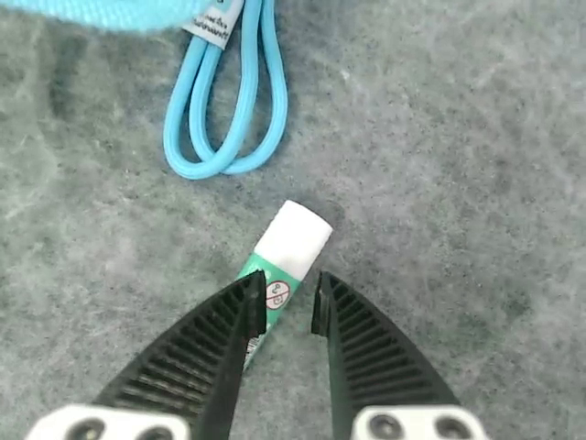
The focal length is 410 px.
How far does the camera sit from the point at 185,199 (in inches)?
5.98

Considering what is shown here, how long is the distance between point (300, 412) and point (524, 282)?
9.9 centimetres

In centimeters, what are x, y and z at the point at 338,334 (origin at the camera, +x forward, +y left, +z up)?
(10.4, -0.9, -2.9)

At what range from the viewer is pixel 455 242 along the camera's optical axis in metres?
0.161

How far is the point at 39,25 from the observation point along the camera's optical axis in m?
0.149

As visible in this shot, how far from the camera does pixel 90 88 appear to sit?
0.151 metres

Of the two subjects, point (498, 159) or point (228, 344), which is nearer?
point (228, 344)

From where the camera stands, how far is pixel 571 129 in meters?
0.169

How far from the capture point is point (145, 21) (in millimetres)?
91

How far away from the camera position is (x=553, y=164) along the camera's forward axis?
0.547ft

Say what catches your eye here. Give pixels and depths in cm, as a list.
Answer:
- glue stick (291, 246): 13.5 cm

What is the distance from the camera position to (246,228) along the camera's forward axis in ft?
0.501

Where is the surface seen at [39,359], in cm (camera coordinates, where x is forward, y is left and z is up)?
(14.2, 9.0, -4.8)

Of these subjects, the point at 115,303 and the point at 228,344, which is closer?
the point at 228,344

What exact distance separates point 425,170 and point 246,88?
7.5 cm

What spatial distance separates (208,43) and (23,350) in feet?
0.414

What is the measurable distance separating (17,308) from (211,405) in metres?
0.100

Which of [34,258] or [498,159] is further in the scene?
[498,159]
